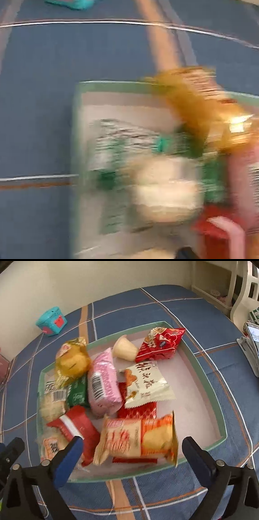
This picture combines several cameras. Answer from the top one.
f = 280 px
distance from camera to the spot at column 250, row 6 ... 49 centimeters
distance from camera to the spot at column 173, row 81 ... 23 centimeters
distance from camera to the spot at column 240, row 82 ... 33 centimeters
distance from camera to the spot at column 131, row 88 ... 26 centimeters
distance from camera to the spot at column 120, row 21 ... 35 centimeters
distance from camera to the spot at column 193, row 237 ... 20 centimeters
